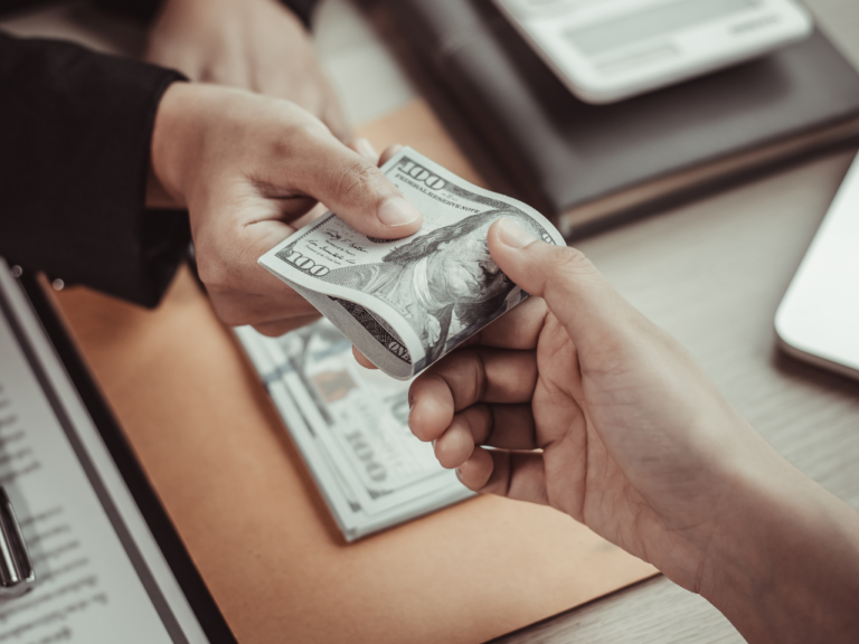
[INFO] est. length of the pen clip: 1.5 in
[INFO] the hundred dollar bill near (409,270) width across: 2.6 in
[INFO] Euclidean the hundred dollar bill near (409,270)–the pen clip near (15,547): 6.8 in
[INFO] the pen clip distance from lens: 11.7 in
